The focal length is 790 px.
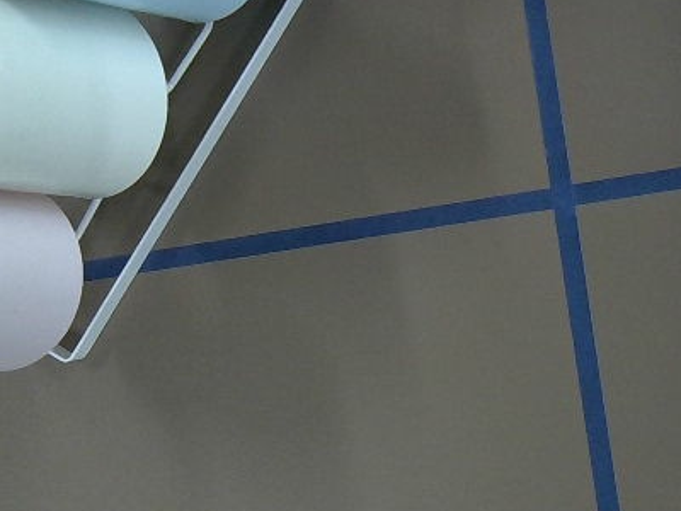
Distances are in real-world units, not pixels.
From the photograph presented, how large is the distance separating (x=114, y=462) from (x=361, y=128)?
0.209 metres

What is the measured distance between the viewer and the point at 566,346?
371 mm

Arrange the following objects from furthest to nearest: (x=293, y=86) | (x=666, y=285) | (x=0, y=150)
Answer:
(x=293, y=86) > (x=666, y=285) > (x=0, y=150)

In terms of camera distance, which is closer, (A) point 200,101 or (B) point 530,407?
(B) point 530,407

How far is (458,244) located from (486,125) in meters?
0.059

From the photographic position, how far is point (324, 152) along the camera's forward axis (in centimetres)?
39.3

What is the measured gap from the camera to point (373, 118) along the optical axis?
15.32 inches

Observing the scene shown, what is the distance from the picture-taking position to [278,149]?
39.6 cm

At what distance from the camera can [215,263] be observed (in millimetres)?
400

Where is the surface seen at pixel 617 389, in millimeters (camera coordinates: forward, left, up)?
(366, -132, -63)

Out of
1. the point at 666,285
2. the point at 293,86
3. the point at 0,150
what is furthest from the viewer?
the point at 293,86

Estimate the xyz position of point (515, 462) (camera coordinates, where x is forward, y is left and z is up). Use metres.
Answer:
(0.374, -0.084, -0.100)

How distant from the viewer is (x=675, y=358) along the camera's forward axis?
1.189 feet

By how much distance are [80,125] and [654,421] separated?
0.280 m

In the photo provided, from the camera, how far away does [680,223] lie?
36.4 centimetres

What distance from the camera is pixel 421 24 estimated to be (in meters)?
0.386

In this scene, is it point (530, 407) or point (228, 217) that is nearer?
point (530, 407)

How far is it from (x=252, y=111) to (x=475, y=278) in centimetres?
13.7

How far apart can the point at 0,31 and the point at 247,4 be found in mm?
159

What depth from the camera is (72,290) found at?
1.015ft

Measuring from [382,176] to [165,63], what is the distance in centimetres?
12.1

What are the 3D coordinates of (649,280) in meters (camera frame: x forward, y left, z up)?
(0.365, -0.146, -0.011)
